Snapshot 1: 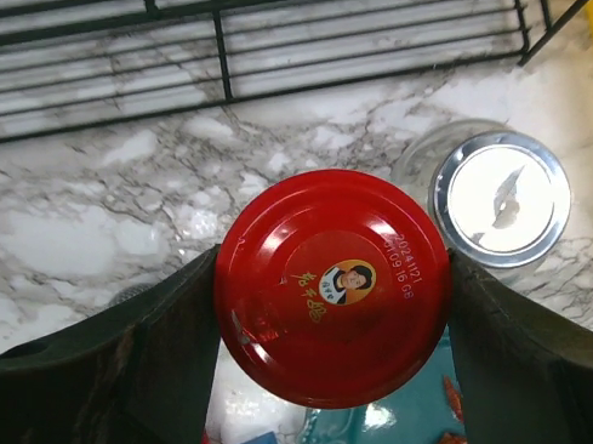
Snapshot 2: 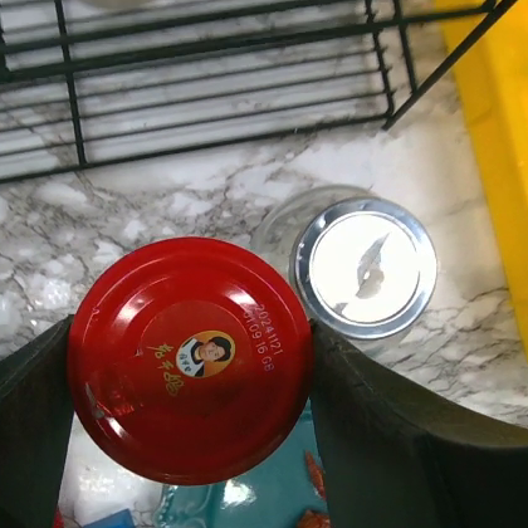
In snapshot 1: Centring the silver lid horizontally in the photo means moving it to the left.
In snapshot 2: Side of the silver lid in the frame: right.
